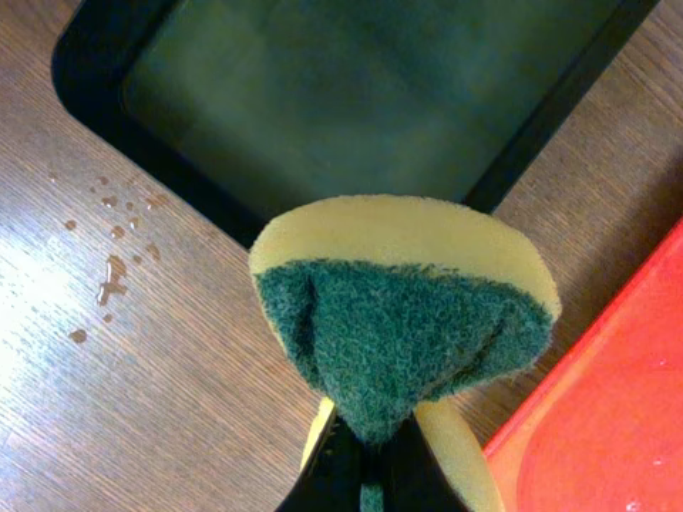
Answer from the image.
> What margin of depth does the spot at (234, 185) have over the spot at (430, 305) (inches)?
6.7 inches
> depth from camera for the spot at (179, 233)
I need it in inches.
9.7 inches
> Camera-to-spot at (682, 423) range (inches)?
8.9 inches
> Give me the depth of the spot at (605, 323). I need it in inches.
8.6 inches
> The spot at (152, 421) — depth (inches)?
10.1 inches
> Could you estimate how far the spot at (555, 160) is from the camera (inches)?
8.8 inches
> Find the real distance, not the image one, between the spot at (555, 160) and the spot at (682, 423). I need it in inches.
6.0 inches
